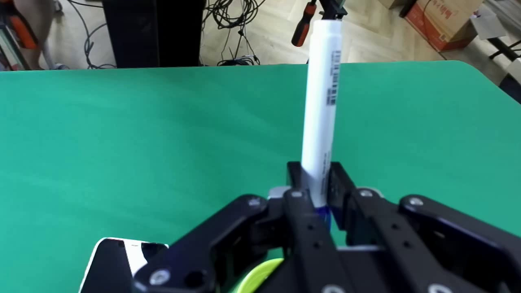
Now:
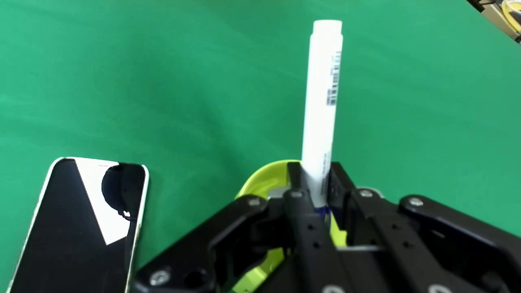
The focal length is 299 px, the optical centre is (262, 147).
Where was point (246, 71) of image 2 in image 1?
[260, 152]
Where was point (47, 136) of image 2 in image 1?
[95, 217]
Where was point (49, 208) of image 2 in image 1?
[93, 281]
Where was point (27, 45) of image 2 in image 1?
[86, 138]
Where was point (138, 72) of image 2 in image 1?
[169, 157]
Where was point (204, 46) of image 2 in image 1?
[225, 130]
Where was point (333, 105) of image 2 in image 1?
moved
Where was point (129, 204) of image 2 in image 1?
hidden
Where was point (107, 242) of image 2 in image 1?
out of view
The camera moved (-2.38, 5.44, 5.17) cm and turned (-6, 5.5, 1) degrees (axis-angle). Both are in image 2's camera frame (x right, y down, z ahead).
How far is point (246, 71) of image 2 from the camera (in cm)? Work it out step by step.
In image 1: (260, 152)
Lens distortion: small
Without the rotation = (260, 152) rotated by (6, -5.5, -1) degrees = (231, 121)
Parallax in y = 121 − 71 = 50 px
Pixels from centre = 121 − 147 = -26 px
Depth = (focal length × move down − pixels from centre × move ahead) / parallax = (299 × 5.44 − (-26) × 5.17) / 50 = (1626.56 − (-134.42)) / 50 = 1760.98 / 50 = 35.2 cm
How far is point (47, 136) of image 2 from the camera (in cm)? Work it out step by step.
In image 1: (95, 217)
Lens distortion: small
Without the rotation = (95, 217) rotated by (6, -5.5, -1) degrees = (60, 191)
Parallax in y = 191 − 136 = 55 px
Pixels from centre = 191 − 147 = 44 px
Depth = (focal length × move down − pixels from centre × move ahead) / parallax = (299 × 5.44 − 44 × 5.17) / 55 = (1626.56 − 227.48) / 55 = 1399.08 / 55 = 25.4 cm
